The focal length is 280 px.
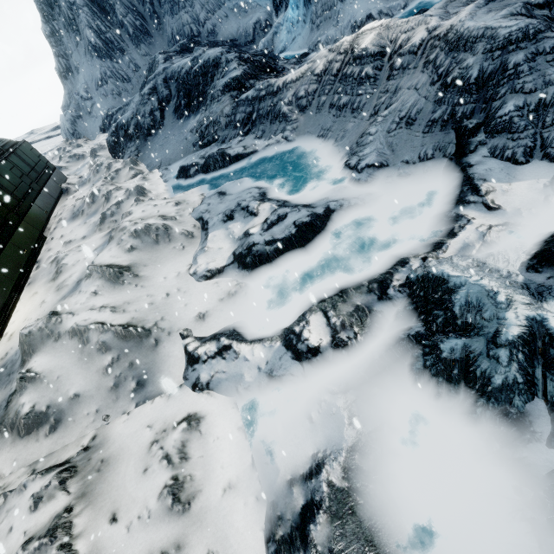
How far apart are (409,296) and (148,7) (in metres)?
36.2

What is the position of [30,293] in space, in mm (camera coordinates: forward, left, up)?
(9078, 8071, -553)

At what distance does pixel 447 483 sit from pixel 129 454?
179 inches

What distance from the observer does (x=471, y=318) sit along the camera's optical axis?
365cm

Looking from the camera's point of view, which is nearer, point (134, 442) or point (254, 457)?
point (254, 457)

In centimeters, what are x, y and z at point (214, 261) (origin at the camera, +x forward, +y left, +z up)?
(720, 163, 39)

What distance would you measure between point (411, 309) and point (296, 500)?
10.2ft

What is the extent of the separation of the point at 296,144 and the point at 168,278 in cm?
636

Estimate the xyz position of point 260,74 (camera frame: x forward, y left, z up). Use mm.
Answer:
(13211, 805, 9681)

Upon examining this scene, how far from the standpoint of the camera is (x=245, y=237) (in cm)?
709

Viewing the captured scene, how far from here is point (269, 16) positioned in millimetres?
23078

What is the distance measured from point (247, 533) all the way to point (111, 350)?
425cm

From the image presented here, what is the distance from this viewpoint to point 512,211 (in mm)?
4719

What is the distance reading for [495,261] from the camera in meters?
4.30

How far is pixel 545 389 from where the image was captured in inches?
122

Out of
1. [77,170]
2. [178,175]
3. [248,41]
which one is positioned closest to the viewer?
[178,175]

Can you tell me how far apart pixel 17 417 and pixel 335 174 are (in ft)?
29.7

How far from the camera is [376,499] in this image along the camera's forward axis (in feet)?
10.9

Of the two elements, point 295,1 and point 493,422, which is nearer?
point 493,422

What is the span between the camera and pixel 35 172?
14.4m

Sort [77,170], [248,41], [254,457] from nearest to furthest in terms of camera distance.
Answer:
[254,457] → [77,170] → [248,41]

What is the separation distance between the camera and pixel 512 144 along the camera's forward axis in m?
5.25

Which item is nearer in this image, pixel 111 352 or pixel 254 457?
pixel 254 457
